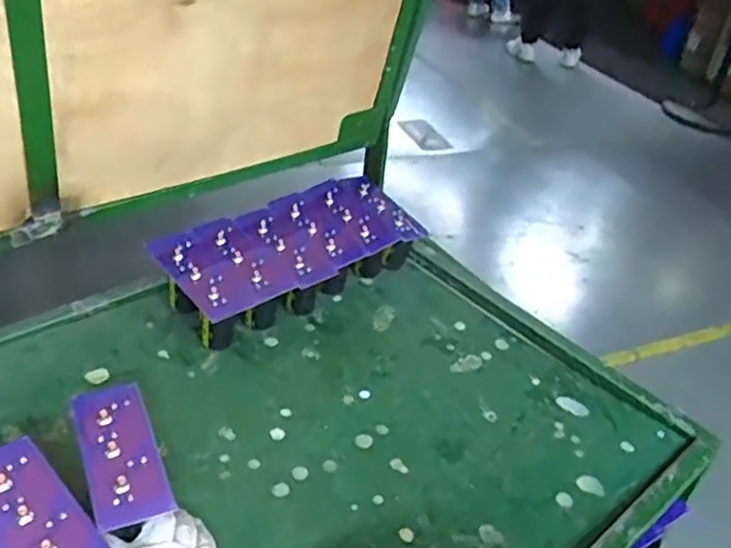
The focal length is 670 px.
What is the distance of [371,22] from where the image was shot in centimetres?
76.6

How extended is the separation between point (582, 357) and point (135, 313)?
1.610 ft

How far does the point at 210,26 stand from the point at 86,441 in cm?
38.1

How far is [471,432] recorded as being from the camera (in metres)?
0.647

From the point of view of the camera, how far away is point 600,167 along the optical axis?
2789mm

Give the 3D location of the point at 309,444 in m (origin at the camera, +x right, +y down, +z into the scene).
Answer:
(-0.052, 0.158, 0.620)

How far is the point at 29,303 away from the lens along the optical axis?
70.28 inches

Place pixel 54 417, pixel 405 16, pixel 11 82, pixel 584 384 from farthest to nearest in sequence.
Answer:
1. pixel 405 16
2. pixel 584 384
3. pixel 54 417
4. pixel 11 82

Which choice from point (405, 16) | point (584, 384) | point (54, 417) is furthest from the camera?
point (405, 16)

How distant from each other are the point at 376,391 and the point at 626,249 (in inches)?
85.42

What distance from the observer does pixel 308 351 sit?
720mm

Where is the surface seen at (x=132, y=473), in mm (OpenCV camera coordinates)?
(-177, 152, 510)

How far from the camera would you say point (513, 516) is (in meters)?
0.579

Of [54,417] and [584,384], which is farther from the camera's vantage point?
[584,384]

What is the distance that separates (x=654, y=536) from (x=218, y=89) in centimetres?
62.0

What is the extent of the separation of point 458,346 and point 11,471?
461 mm

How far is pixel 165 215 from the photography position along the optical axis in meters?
1.737

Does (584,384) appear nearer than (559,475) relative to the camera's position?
No

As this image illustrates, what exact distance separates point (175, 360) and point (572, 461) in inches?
15.90

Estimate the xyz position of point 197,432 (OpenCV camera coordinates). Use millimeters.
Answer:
(-154, 146, 618)

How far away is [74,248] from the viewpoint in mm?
1748

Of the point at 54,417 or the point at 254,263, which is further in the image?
the point at 254,263

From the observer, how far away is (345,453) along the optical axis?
615 mm
